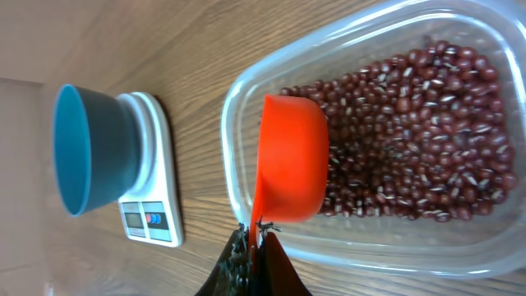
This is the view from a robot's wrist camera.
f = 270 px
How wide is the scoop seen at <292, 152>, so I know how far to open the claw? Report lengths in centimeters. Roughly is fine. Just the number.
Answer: 3
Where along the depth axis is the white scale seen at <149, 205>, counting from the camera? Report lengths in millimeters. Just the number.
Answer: 371
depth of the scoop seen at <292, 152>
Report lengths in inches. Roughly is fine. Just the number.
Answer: 4
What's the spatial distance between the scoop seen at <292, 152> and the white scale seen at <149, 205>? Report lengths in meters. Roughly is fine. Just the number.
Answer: 0.32
